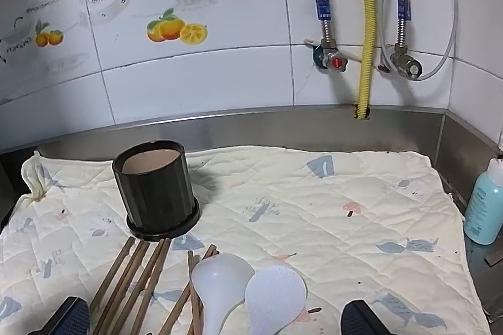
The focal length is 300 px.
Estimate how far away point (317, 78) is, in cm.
45.8
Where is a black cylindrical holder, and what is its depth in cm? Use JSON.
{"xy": [150, 173], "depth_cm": 36.8}
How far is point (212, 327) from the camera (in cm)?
29.7
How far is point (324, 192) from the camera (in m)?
0.453
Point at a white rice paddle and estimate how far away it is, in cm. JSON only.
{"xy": [276, 291], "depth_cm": 32.5}
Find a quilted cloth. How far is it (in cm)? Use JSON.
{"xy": [369, 226], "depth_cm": 38.2}
